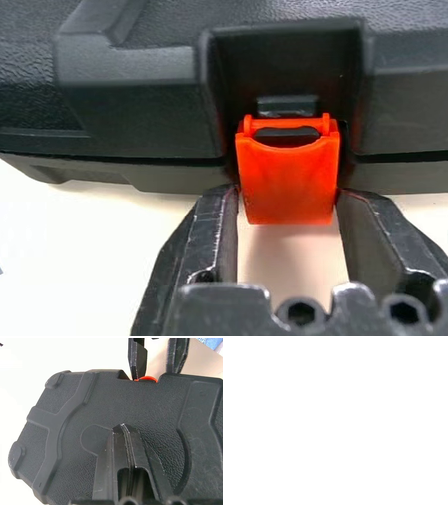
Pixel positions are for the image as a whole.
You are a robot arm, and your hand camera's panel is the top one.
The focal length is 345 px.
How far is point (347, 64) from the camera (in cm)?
7.7
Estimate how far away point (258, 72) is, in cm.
8.2
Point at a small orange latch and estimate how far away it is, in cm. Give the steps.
Pixel: (287, 176)
Edge pixels: (238, 168), (338, 168)
Size in pixels = 338 − 238 = 100 px
Actual size ≈ 2.6 cm
Depth = focal length × actual size ÷ size in pixels = 345 × 2.6 ÷ 100 = 9.0 cm
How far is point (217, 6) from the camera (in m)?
0.083
